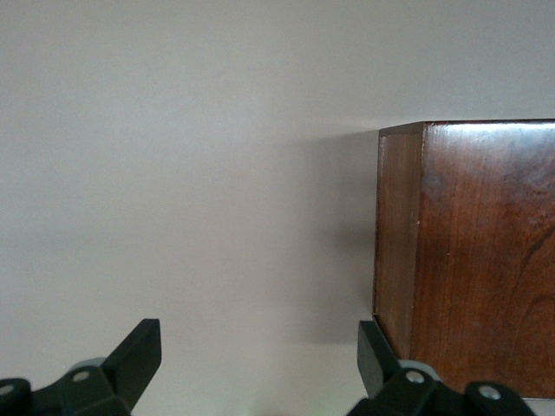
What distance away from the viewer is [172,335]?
0.67 m

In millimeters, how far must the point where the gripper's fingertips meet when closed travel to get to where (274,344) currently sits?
536

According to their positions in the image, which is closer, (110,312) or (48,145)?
(48,145)

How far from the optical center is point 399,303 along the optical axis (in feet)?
1.54

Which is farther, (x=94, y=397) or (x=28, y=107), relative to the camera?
(x=28, y=107)

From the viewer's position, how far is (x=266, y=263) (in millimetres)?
631

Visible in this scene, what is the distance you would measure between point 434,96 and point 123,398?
601 millimetres

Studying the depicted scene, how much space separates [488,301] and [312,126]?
0.37 metres

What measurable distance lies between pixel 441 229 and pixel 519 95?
34.1 centimetres

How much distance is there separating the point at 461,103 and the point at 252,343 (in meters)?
0.58

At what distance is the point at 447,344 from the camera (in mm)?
417

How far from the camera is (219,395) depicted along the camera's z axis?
2.262ft

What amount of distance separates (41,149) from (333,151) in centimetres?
53.3

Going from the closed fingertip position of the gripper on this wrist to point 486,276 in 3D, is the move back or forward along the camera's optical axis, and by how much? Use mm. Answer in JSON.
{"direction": "forward", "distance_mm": 233}

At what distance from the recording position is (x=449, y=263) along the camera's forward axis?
1.302 feet

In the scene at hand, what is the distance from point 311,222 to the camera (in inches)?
24.09

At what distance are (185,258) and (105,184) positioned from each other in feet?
0.66

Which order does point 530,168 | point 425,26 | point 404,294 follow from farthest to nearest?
point 425,26 > point 404,294 > point 530,168

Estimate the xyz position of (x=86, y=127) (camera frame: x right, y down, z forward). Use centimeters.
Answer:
(-35.0, -15.1, 60.1)

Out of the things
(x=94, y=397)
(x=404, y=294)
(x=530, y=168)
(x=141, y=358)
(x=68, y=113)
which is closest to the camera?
(x=94, y=397)

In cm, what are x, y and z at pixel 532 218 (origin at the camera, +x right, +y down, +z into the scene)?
(28.9, 0.8, 38.2)

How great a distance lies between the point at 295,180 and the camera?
600 millimetres

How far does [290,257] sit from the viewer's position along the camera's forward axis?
2.056ft

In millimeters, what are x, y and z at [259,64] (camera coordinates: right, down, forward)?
(-35, -249, 567)

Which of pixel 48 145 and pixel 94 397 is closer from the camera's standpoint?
pixel 94 397

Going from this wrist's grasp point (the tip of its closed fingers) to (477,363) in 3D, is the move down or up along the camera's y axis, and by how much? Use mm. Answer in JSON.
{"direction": "down", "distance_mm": 130}

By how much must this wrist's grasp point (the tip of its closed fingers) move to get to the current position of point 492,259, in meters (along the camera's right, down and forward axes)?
(0.261, -0.006, 0.229)
